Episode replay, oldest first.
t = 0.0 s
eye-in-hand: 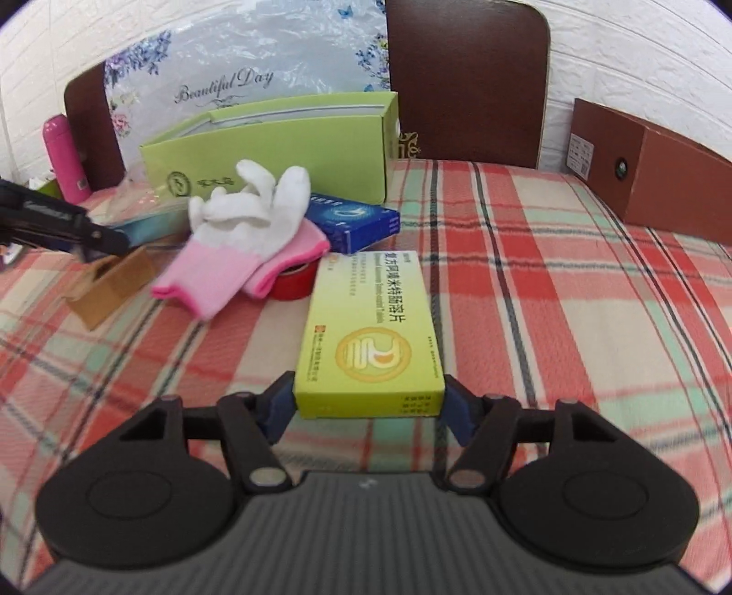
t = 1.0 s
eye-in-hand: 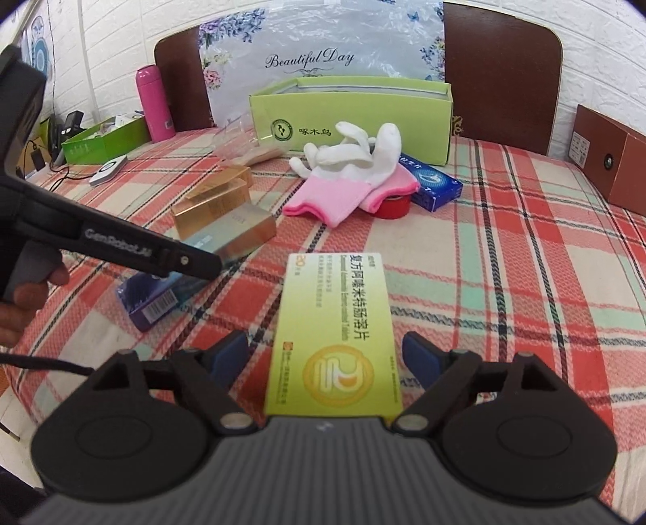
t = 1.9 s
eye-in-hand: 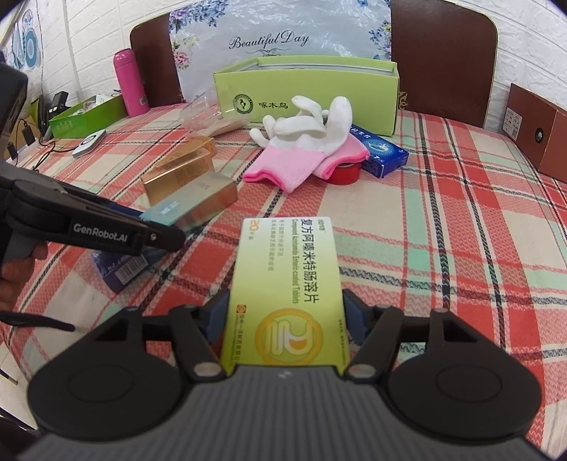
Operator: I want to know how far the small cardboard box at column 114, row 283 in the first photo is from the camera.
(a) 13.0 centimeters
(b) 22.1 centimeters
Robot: b
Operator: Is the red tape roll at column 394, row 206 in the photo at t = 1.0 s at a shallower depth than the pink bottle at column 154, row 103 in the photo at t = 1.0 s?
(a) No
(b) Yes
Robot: b
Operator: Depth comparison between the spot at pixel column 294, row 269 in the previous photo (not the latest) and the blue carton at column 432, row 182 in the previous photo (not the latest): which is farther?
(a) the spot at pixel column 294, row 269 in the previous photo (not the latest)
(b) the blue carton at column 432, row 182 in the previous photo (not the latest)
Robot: b
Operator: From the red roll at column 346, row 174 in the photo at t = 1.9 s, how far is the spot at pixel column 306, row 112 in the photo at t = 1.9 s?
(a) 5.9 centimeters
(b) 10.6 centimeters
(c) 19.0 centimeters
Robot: b
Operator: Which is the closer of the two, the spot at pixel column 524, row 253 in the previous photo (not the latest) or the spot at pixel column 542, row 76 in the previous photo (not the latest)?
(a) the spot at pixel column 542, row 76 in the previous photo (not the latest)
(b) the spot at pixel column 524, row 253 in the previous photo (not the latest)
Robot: b
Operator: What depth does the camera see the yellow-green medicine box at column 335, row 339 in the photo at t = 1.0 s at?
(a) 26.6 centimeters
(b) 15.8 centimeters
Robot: b
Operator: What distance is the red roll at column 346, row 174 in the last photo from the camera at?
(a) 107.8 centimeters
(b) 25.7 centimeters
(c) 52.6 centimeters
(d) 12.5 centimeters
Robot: b
